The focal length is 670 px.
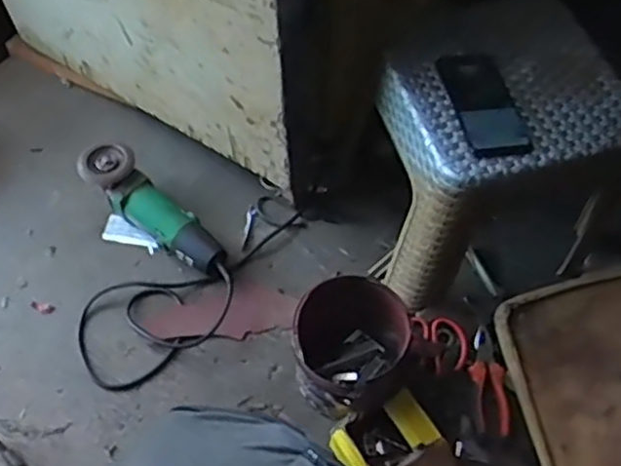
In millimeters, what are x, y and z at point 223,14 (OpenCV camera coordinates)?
(-103, -260, 790)

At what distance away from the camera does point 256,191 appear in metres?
1.090

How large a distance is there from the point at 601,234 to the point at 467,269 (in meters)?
0.209

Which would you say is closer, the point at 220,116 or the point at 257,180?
the point at 220,116

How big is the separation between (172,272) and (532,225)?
55.8 centimetres

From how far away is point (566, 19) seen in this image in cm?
94.5

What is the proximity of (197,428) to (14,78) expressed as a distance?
0.816 meters

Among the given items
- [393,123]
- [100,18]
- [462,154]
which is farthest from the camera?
[100,18]

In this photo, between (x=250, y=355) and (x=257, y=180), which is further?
(x=257, y=180)

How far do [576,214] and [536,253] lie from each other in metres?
0.086

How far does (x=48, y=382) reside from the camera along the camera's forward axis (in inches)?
35.74

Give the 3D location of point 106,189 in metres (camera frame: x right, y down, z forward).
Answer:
(-0.307, -0.065, 1.004)

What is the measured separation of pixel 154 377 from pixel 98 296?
151mm

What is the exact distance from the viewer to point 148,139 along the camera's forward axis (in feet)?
3.645

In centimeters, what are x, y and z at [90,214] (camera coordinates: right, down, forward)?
(-34.6, -2.8, 104.7)

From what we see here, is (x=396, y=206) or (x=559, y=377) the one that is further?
(x=396, y=206)

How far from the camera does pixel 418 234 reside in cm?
85.0

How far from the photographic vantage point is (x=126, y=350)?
3.033ft

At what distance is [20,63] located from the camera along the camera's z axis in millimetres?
1213

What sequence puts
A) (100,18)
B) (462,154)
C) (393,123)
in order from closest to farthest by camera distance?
(462,154), (393,123), (100,18)

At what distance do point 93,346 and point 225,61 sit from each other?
43.2cm

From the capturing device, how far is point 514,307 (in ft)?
3.113

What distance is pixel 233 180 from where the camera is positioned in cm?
109.9
